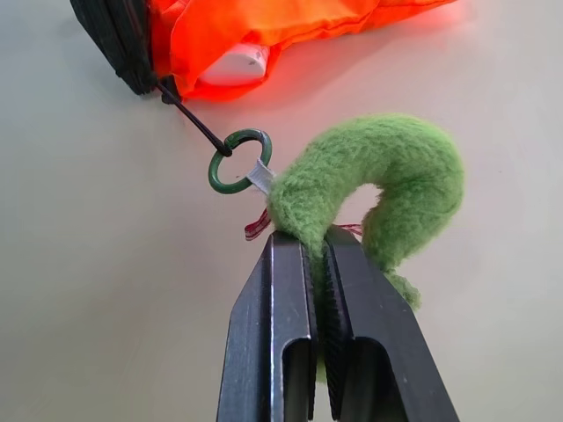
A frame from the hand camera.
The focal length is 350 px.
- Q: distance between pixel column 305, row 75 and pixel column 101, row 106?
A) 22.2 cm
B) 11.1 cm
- B
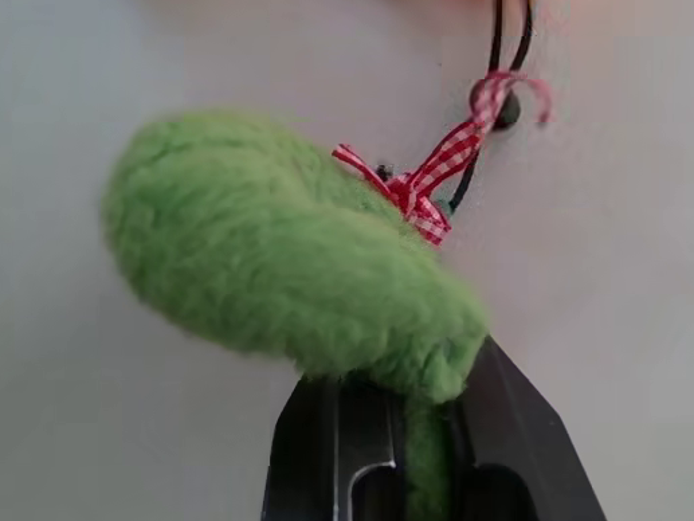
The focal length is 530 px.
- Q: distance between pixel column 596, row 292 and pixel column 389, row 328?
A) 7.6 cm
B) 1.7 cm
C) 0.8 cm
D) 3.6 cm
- A
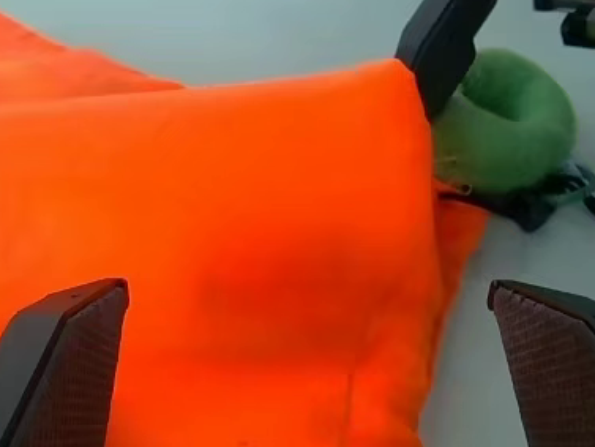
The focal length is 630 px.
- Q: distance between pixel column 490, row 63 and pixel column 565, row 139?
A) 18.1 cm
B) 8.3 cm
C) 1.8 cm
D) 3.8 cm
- D
